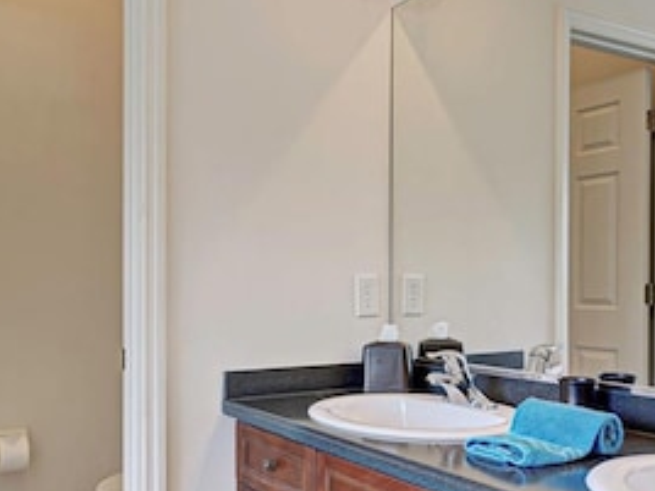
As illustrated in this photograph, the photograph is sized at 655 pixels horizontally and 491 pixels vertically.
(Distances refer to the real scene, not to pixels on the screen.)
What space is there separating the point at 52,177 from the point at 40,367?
74cm

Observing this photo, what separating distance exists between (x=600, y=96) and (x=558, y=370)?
0.65m

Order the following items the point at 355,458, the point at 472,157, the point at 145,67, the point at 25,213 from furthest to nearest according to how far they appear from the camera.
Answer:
the point at 25,213
the point at 472,157
the point at 145,67
the point at 355,458

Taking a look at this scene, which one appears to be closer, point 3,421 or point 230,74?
point 230,74

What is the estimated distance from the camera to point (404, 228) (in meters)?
2.08

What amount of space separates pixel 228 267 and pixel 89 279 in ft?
3.54

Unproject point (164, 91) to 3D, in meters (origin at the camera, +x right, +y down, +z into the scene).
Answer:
(-0.41, -0.38, 1.67)

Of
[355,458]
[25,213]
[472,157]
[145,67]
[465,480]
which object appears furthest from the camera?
[25,213]

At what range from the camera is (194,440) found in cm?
168

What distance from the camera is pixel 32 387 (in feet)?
7.92

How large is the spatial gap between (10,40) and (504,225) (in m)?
1.87

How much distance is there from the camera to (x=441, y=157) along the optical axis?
207cm

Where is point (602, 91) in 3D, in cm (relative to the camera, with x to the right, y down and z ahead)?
(61, -34, 173)

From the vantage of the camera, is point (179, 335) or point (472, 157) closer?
point (179, 335)

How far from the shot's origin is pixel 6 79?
2426 mm

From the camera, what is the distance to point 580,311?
67.7 inches

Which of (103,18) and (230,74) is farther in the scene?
(103,18)

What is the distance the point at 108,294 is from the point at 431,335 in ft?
4.34

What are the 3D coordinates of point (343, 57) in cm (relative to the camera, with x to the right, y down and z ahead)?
(2, -53, 204)

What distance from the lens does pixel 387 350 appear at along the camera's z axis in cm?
190

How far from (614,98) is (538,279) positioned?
0.45m

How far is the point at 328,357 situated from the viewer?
194 centimetres

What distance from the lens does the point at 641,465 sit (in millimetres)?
1124
